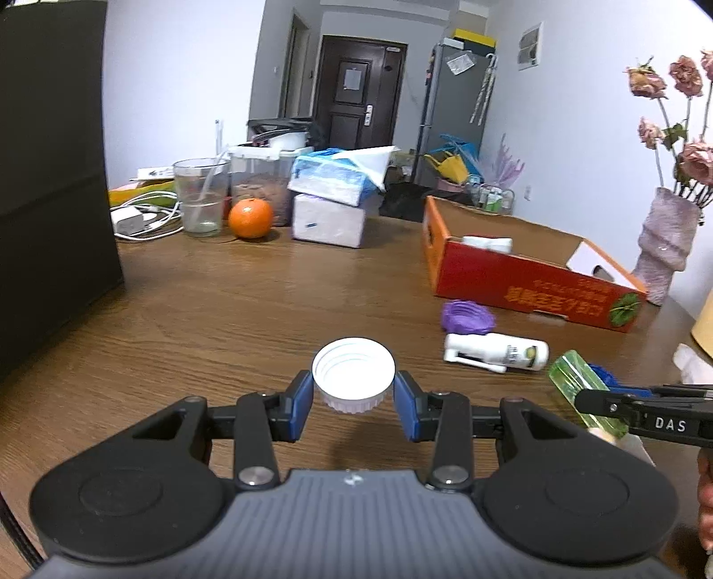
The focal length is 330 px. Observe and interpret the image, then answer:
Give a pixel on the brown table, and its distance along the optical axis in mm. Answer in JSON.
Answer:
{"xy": [232, 311], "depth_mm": 303}

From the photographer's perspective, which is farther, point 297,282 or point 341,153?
point 341,153

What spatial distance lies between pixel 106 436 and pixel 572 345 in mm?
454

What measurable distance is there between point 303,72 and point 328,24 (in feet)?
3.281

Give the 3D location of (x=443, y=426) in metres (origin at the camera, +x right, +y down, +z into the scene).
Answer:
(0.024, 0.035, 0.083)

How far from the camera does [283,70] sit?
2.764m

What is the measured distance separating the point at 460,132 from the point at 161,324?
3040 mm

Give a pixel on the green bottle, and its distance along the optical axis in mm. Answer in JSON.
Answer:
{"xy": [579, 382], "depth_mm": 219}

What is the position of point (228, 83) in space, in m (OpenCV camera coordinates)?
(-1.004, -1.696, 2.122)

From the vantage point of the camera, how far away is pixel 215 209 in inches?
17.45

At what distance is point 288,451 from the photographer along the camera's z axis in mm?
187

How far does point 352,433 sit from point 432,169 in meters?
2.914

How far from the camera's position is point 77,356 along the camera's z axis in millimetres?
210

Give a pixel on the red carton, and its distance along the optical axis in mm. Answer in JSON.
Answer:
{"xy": [526, 278], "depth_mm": 351}

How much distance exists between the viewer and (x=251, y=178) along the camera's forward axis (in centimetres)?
47.4

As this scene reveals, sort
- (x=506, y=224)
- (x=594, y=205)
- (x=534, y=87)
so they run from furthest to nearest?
(x=534, y=87)
(x=594, y=205)
(x=506, y=224)

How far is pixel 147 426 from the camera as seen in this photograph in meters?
0.074

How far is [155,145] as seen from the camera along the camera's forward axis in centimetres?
234.6

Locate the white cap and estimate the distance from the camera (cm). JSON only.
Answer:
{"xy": [354, 373], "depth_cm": 15.6}

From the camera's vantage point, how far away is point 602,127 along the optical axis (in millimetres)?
978

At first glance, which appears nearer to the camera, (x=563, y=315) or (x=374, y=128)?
(x=563, y=315)
